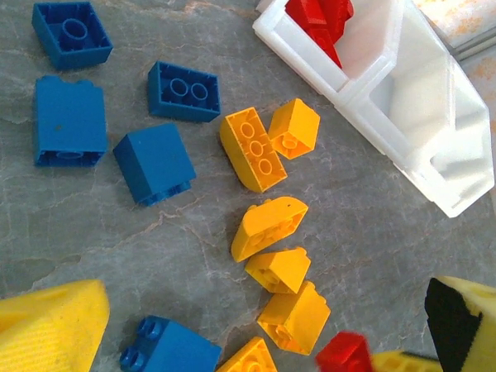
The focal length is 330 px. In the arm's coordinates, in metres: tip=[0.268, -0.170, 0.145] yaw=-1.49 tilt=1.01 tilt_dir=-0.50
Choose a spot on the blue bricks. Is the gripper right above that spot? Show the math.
Blue bricks: at (70, 120)
Going straight down, the gripper lands at: (120, 291)
Error right in the image: about -0.046 m
Error up in the image: about 0.086 m
Image right, in the arm's axes = (cos(yaw), sin(yaw)) = (cos(-1.49), sin(-1.49)) = (0.081, -0.997)
Image up, in the arm's axes = (-sin(yaw), cos(yaw)) = (0.997, 0.081)
Move = error right * image right + error up * image up = -0.046 * (0.081, -0.997) + 0.086 * (0.997, 0.081) = (0.082, 0.053) m
Target = tip + move = (0.268, -0.170) + (0.082, 0.053) = (0.350, -0.117) m
Length of the move = sqrt(0.082^2 + 0.053^2) = 0.098 m
Lined up (within 0.02 m)? 0.098 >= 0.02, so no
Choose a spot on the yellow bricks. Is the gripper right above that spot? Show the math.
Yellow bricks: at (255, 149)
Going straight down, the gripper lands at: (120, 291)
Error right in the image: about 0.086 m
Error up in the image: about 0.108 m
Image right, in the arm's axes = (cos(yaw), sin(yaw)) = (cos(-1.49), sin(-1.49)) = (0.081, -0.997)
Image up, in the arm's axes = (-sin(yaw), cos(yaw)) = (0.997, 0.081)
Move = error right * image right + error up * image up = 0.086 * (0.081, -0.997) + 0.108 * (0.997, 0.081) = (0.115, -0.077) m
Target = tip + move = (0.268, -0.170) + (0.115, -0.077) = (0.383, -0.247) m
Length of the move = sqrt(0.115^2 + (-0.077)^2) = 0.138 m
Lined up (within 0.02 m)? 0.138 >= 0.02, so no
